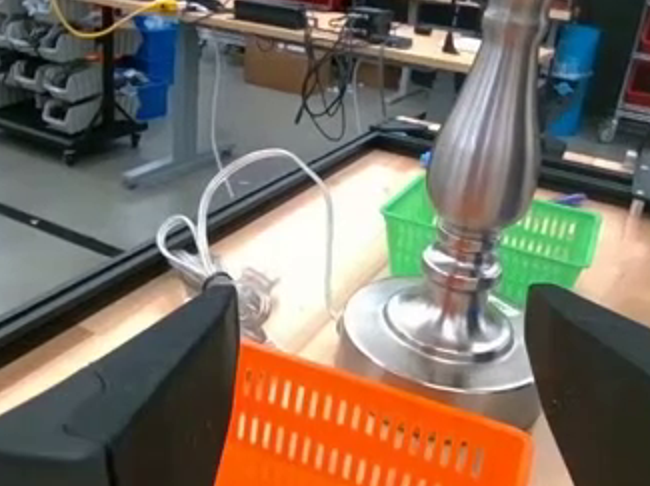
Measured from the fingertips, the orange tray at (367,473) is 0.214 meters away.
